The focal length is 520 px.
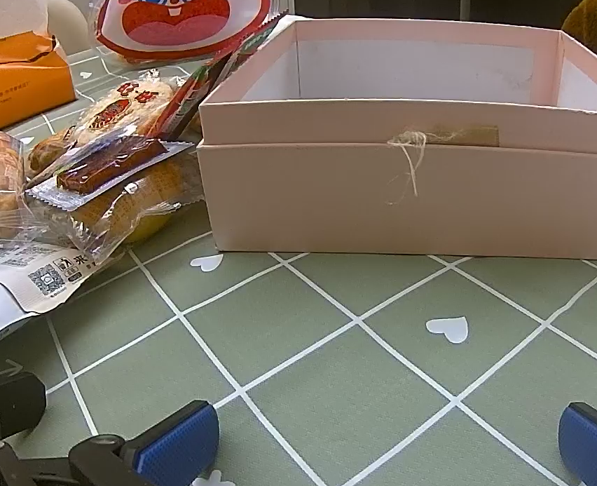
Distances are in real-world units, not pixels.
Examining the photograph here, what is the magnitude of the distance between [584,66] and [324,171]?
0.20m

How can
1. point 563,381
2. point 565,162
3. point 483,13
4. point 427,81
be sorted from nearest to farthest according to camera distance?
point 563,381 < point 565,162 < point 427,81 < point 483,13

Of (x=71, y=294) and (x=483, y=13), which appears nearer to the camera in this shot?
(x=71, y=294)

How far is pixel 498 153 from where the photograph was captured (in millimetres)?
188

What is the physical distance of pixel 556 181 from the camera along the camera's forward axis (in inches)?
7.46

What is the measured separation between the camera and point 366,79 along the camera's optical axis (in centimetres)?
36.9

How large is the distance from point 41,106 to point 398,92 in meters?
0.36

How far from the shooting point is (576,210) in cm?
19.4

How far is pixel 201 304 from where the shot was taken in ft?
0.69

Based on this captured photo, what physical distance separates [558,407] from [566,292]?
0.06 m

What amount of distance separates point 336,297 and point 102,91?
1.380 feet

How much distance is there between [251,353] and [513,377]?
9.2 cm

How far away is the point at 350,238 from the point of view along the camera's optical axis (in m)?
0.22

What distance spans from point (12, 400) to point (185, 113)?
6.45 inches

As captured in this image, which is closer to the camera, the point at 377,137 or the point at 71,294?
the point at 377,137

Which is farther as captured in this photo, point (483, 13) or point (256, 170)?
point (483, 13)

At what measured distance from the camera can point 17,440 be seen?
0.16 m

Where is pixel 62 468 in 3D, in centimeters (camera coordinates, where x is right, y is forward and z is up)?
(-4.3, 8.0, -3.8)

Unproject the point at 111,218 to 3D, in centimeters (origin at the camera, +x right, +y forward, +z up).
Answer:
(-8.5, 22.7, 1.2)

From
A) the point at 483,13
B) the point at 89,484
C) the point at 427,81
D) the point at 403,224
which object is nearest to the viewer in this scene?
the point at 89,484

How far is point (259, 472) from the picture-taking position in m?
0.14

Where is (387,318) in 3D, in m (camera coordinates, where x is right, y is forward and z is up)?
(0.033, 0.191, -0.028)

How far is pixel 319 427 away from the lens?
0.15m
